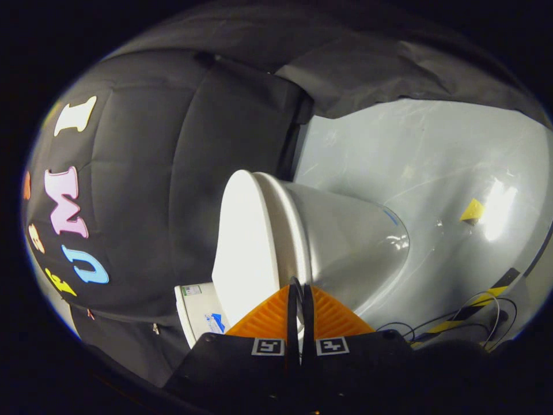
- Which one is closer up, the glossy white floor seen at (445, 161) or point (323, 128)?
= glossy white floor seen at (445, 161)
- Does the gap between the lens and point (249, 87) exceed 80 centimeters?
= Nope.
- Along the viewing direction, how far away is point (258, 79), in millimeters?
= 565
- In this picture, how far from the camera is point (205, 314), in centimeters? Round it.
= 44
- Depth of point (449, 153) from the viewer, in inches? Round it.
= 13
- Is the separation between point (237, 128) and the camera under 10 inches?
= Nope.
